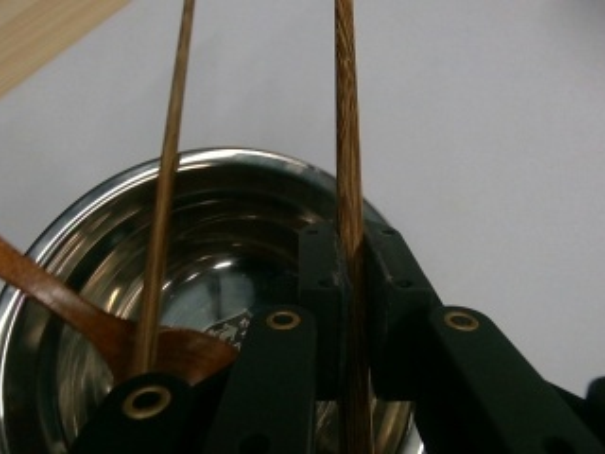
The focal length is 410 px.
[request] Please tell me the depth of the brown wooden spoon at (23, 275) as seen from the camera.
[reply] 13 cm
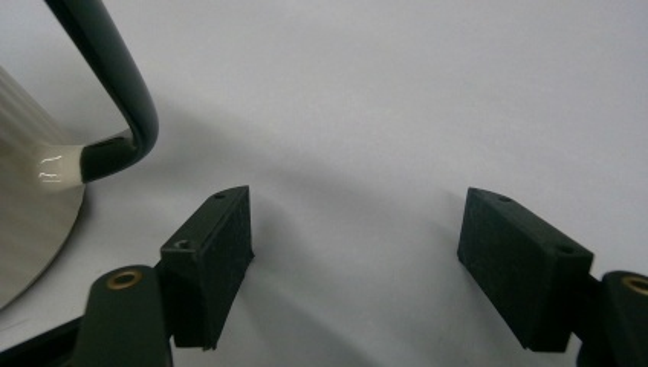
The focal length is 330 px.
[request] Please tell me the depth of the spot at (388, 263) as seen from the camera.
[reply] 10 cm
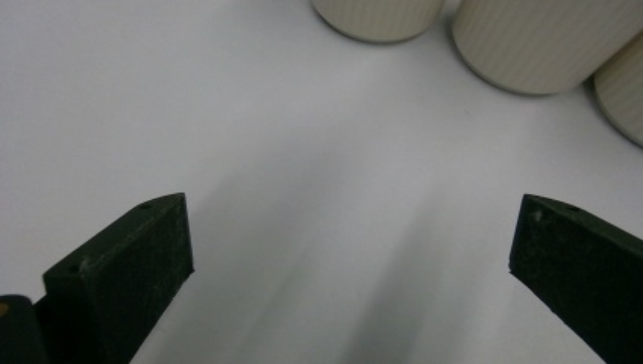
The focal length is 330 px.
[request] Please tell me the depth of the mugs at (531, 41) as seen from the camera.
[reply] 16 cm
